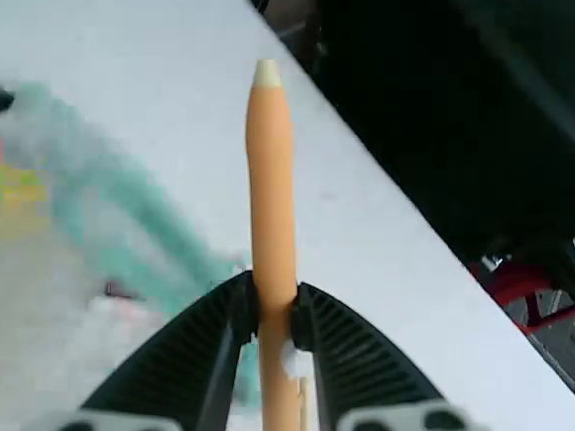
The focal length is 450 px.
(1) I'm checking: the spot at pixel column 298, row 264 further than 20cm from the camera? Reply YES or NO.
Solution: YES
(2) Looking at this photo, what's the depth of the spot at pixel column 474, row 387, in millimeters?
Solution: approximately 424mm
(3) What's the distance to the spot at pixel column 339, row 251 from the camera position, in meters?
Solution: approximately 0.43m
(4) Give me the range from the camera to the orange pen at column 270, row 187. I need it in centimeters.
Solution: approximately 12cm
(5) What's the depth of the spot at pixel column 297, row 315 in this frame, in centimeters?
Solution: approximately 13cm
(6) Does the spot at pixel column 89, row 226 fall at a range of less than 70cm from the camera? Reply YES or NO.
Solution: YES
